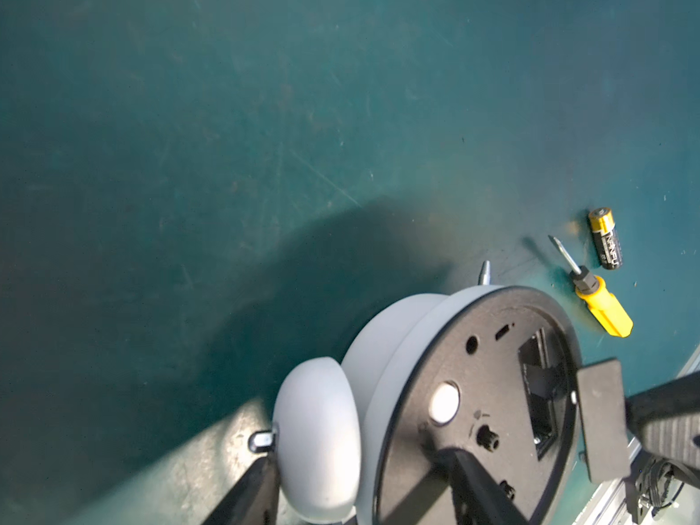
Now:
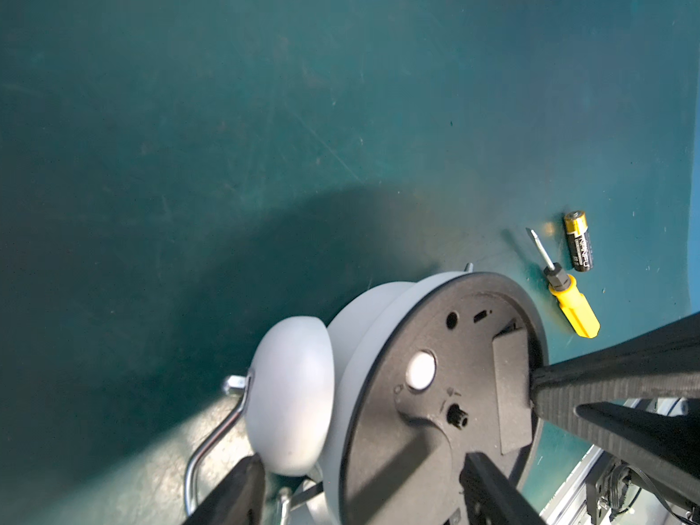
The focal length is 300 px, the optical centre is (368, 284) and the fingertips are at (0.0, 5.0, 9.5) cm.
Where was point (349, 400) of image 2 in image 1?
[375, 445]
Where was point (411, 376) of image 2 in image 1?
[434, 411]
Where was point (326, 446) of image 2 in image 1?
[359, 489]
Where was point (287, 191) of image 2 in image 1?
[301, 238]
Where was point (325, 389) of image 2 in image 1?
[351, 436]
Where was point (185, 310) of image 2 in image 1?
[212, 369]
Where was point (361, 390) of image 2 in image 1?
[386, 435]
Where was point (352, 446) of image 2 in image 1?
[383, 485]
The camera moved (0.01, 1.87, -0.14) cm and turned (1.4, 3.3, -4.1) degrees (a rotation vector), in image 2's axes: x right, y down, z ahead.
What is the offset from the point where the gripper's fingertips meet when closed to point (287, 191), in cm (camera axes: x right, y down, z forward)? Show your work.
In image 1: (301, 238)
Lens distortion: small
With the camera's turn undone = (301, 238) rotated by (-1.4, -3.3, 4.1) degrees = (286, 240)
Disparity in y = 240 - 191 = 49 px
Pixels from centre = 240 - 284 = -44 px
Depth = (focal length * move down - pixels from centre * move ahead) / disparity = (300 * 1.87 - (-44) * (-0.14)) / 49 = (561 - 6.16) / 49 = 554.84 / 49 = 11.3 cm
Right of the camera: about -3.1 cm
Down from the camera: about -3.3 cm
Offset = (right, down, depth) - fingertips = (-3.1, -3.3, 11.3) - (0.0, 5.0, 9.5) = (-3.1, -8.3, 1.8) cm
Would closing now pinch that exact spot? no
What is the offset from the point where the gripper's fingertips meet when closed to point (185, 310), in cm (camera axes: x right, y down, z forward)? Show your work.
In image 1: (212, 369)
Lens distortion: small
With the camera's turn undone = (212, 369) rotated by (-1.4, -3.3, 4.1) degrees = (182, 367)
Disparity in y = 367 - 310 = 57 px
Pixels from centre = 367 - 284 = 83 px
Depth = (focal length * move down - pixels from centre * move ahead) / disparity = (300 * 1.87 - 83 * (-0.14)) / 57 = (561 - (-11.62)) / 57 = 572.62 / 57 = 10.0 cm
Right of the camera = (x - centre x) * depth / focal length = (185 - 368) * 10.0 / 300 = -6.1 cm
Down from the camera = (y - centre y) * depth / focal length = (310 - 284) * 10.0 / 300 = 0.9 cm
Offset = (right, down, depth) - fingertips = (-6.1, 0.9, 10.0) - (0.0, 5.0, 9.5) = (-6.1, -4.1, 0.5) cm
Would closing now pinch that exact spot? no
